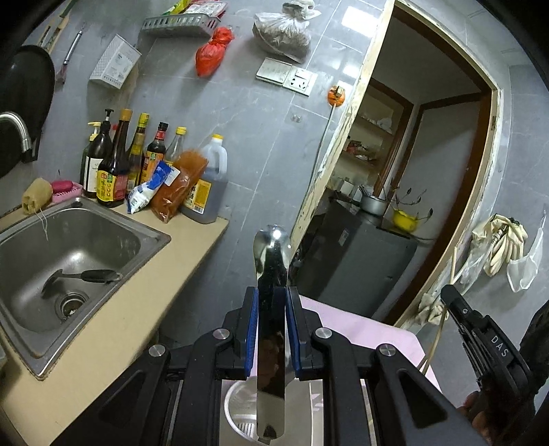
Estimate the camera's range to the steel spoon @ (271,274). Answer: 4.5 inches
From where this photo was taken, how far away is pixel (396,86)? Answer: 52.9 inches
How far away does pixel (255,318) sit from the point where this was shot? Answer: 3.8 inches
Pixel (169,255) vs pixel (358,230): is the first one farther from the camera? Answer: No
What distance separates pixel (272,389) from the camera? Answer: 3.5 inches
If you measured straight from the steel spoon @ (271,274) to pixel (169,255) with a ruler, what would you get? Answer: 13.8 inches
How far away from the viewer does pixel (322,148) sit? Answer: 22.8 inches
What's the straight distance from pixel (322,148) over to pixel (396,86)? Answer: 68.5 inches
